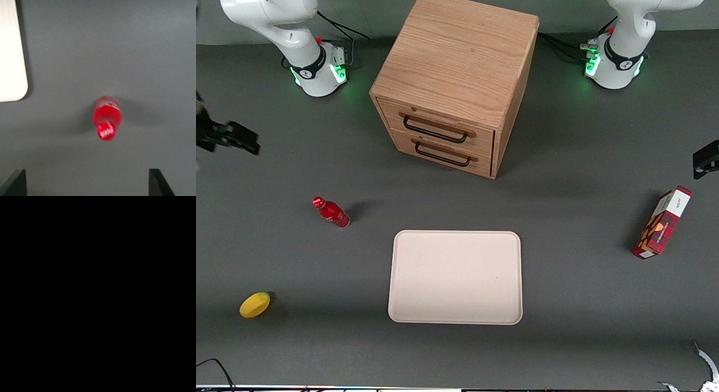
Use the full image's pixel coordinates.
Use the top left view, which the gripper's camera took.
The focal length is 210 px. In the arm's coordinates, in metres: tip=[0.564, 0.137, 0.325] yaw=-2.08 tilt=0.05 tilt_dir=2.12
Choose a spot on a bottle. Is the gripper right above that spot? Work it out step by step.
Bottle: at (106, 117)
Where the gripper would land: (96, 111)
Error right in the image ≈ 0.018 m
Error up in the image ≈ -0.001 m
Image right, in the arm's axes = (cos(yaw), sin(yaw)) = (cos(-2.08), sin(-2.08)) = (-0.487, -0.873)
Image up, in the arm's axes = (-sin(yaw), cos(yaw)) = (0.873, -0.487)
Move = error right × image right + error up × image up = 0.018 × (-0.487, -0.873) + (-0.001) × (0.873, -0.487) = (-0.010, -0.015) m
New position = tip + move = (0.564, 0.137) + (-0.010, -0.015) = (0.554, 0.122) m
Distance to move = √((-0.010)² + (-0.015)²) = 0.018 m
Lined up (within 0.02 m)? 0.018 < 0.02, so yes
